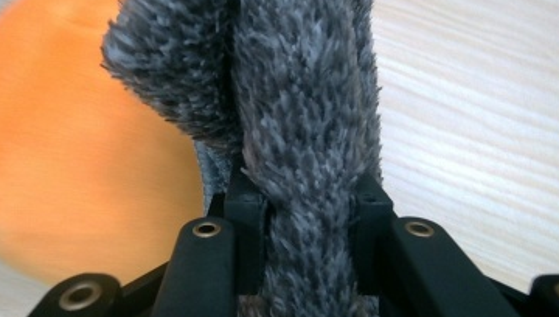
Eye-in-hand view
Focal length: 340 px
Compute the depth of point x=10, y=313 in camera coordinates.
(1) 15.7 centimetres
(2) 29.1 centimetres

(1)

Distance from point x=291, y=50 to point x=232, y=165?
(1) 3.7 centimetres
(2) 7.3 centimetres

(1)

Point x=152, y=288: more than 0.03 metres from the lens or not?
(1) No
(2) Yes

(2)

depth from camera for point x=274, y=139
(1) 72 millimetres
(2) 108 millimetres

(1)

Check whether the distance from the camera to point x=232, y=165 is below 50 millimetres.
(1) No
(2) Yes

(1)

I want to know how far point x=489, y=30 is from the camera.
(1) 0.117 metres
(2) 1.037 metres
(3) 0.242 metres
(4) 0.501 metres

(3)

